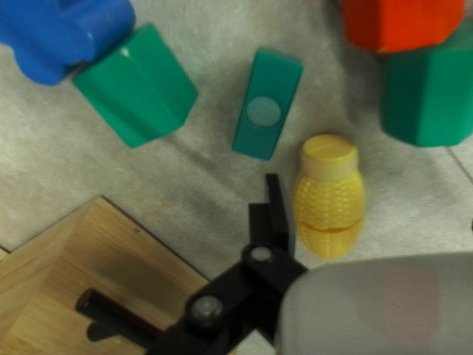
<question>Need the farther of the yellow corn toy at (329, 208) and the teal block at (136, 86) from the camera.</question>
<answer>the yellow corn toy</answer>
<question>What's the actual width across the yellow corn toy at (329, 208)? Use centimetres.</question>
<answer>3.5 centimetres</answer>
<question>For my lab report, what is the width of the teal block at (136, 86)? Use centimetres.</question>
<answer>4.2 centimetres</answer>
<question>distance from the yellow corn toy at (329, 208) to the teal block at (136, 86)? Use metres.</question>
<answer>0.105 metres</answer>
